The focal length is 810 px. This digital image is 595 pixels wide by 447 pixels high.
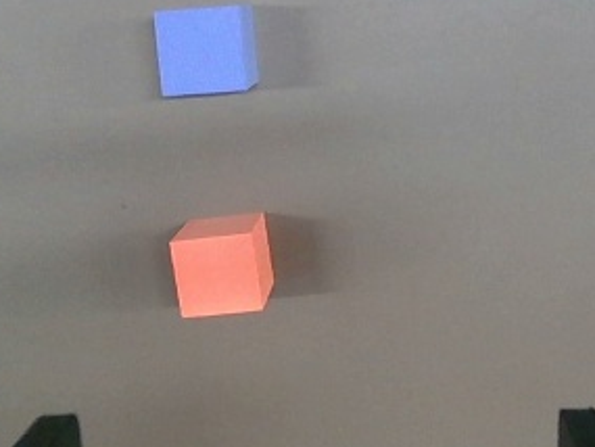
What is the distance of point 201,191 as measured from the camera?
65.3 centimetres

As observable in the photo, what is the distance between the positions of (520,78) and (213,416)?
378mm

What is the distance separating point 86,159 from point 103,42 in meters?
0.09

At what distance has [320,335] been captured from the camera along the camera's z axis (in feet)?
2.22

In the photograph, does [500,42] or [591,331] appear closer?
[500,42]

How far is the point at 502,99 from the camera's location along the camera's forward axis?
1.982ft

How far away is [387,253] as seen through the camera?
65.1 cm

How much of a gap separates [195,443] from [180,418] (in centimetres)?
2.6

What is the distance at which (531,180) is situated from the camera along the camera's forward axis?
2.033 ft

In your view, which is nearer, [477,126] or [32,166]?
[477,126]

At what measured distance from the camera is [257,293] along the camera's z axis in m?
0.61

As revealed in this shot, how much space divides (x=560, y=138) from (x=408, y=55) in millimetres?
135

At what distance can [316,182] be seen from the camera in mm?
641

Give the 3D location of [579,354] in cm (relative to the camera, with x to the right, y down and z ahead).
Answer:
(23.1, 10.6, 65.6)

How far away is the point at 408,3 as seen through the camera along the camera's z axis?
0.59 m

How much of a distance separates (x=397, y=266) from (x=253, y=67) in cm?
19.8

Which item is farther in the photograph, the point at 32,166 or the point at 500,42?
the point at 32,166

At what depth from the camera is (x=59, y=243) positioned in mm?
680

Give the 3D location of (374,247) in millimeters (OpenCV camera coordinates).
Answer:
(63, 18, 651)

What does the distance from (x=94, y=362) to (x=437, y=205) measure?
12.35 inches

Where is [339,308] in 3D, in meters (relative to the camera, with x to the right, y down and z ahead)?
(0.035, 0.067, 0.669)
